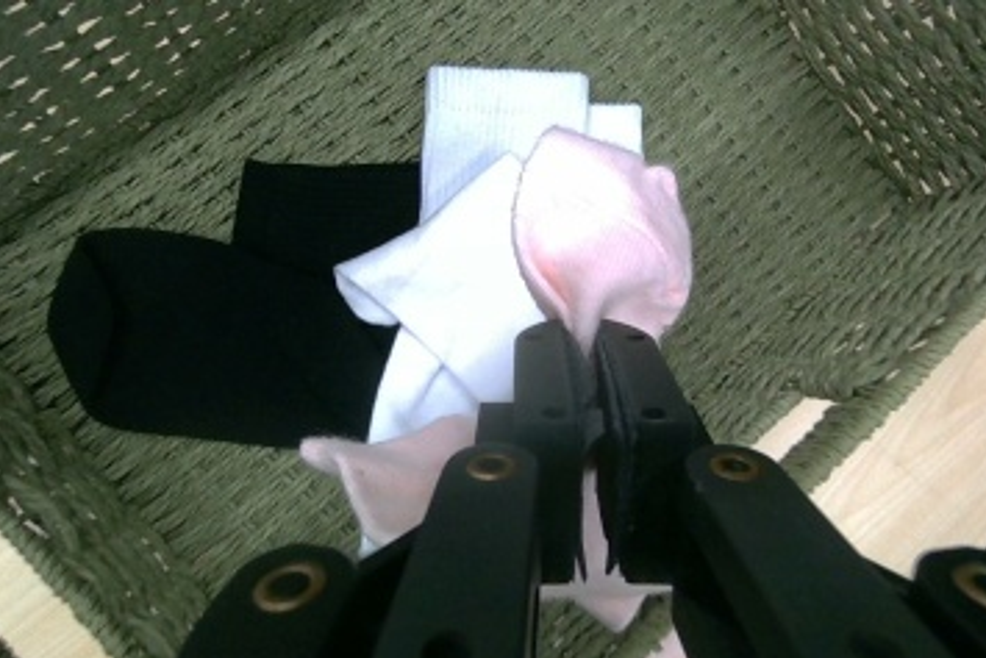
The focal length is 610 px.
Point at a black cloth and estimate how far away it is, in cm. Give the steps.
Position in the image: (218, 348)
Edges: (54, 300), (346, 305)
Apparent size = √((346 - 54)² + (305 - 300)²) = 292 px
Real size ≈ 10.6 cm
Depth = focal length × real size / apparent size = 610 × 10.6 / 292 = 22.1 cm
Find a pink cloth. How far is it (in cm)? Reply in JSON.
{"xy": [601, 229], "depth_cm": 13.5}
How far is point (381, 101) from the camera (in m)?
0.265
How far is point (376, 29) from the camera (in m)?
0.266
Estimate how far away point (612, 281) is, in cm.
13.6
